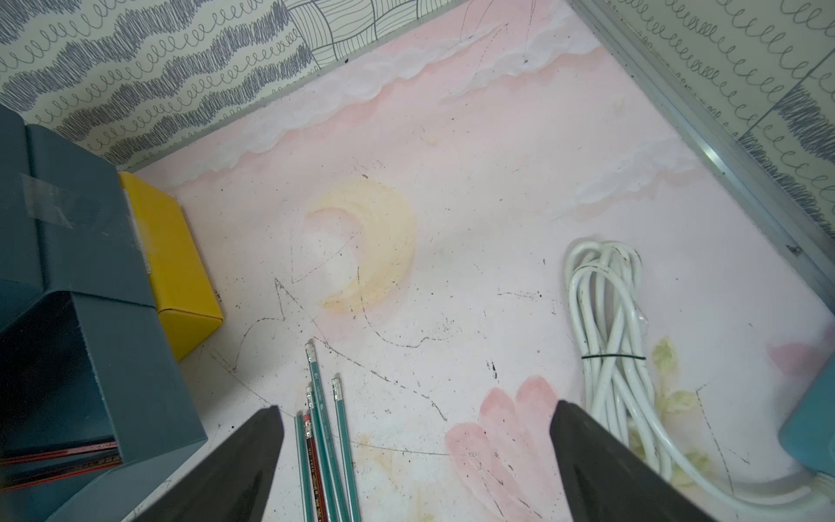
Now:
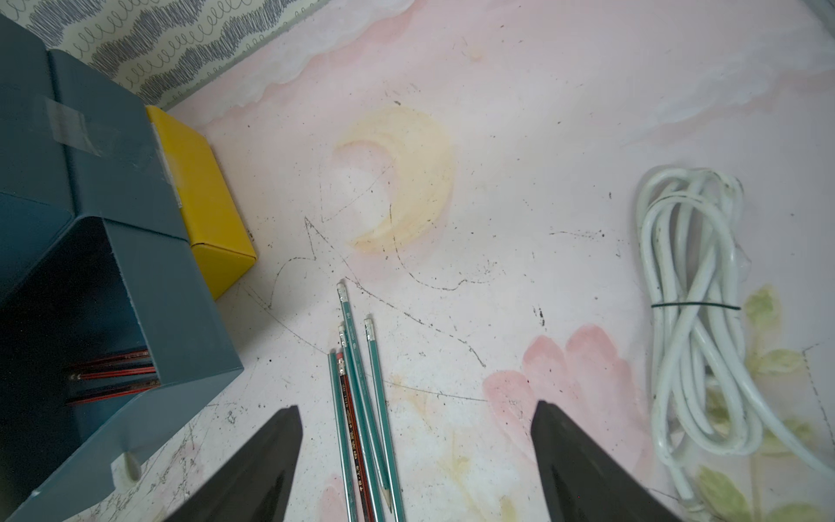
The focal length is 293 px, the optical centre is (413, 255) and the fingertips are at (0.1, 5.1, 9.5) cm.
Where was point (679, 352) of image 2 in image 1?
[604, 398]
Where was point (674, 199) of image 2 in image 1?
[590, 269]
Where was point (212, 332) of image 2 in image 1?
[176, 402]
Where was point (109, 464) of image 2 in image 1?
out of view
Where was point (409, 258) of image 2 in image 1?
[375, 317]
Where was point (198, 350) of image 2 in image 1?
[160, 422]
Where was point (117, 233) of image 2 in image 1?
[85, 306]
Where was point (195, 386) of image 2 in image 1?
[156, 462]
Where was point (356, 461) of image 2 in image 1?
out of view
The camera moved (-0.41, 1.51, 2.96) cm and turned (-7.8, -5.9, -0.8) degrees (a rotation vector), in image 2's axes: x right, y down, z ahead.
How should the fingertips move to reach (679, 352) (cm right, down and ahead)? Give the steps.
Same point in image 1: (604, 398)
Lens distortion: small
Without the rotation = (604, 398) rotated by (7.8, 5.9, 0.8) degrees = (635, 363)
Shift in x = 635 - 679 = -44 px
Pixels from centre = 635 - 413 = 222 px
Depth = (focal length * move right - pixels from centre * move ahead) / shift = (293 * (-0.41) - 222 * 2.96) / (-44) = (-120.13 - 657.12) / (-44) = -777.25 / (-44) = 17.7 cm
Right of the camera: about 16.2 cm
Down from the camera: about 5.5 cm
From the fingertips = (right, down, depth) - fingertips = (16.2, 5.5, 17.7) - (0.1, 5.1, 9.5) = (16.1, 0.4, 8.2) cm
Between the fingers? no
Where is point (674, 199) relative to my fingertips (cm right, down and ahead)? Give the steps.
Same point in image 1: (590, 269)
Lens distortion: small
Without the rotation = (590, 269) rotated by (7.8, 5.9, 0.8) degrees = (635, 231)
Shift in x = 635 - 674 = -39 px
Pixels from centre = 635 - 413 = 222 px
Depth = (focal length * move right - pixels from centre * move ahead) / shift = (293 * (-0.41) - 222 * 2.96) / (-39) = (-120.13 - 657.12) / (-39) = -777.25 / (-39) = 19.9 cm
Right of the camera: about 17.8 cm
Down from the camera: about -3.5 cm
From the fingertips = (right, down, depth) - fingertips = (17.8, -3.5, 19.9) - (0.1, 5.1, 9.5) = (17.7, -8.6, 10.4) cm
Between the fingers? no
